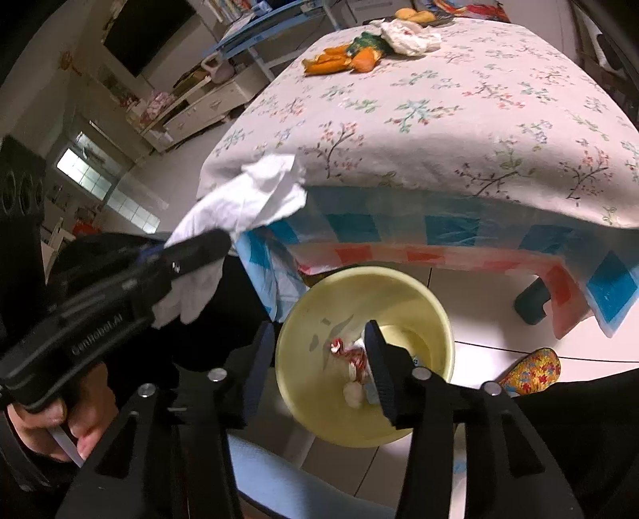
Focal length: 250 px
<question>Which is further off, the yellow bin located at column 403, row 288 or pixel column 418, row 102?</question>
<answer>the yellow bin located at column 403, row 288</answer>
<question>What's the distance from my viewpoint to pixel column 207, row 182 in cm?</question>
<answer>around 25.8 cm</answer>
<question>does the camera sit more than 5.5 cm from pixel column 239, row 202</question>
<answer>yep</answer>
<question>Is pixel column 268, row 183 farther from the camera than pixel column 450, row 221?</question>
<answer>nope</answer>
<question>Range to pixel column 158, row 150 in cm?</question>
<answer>around 217.2 cm</answer>
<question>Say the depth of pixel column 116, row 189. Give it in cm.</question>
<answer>around 323.8 cm</answer>
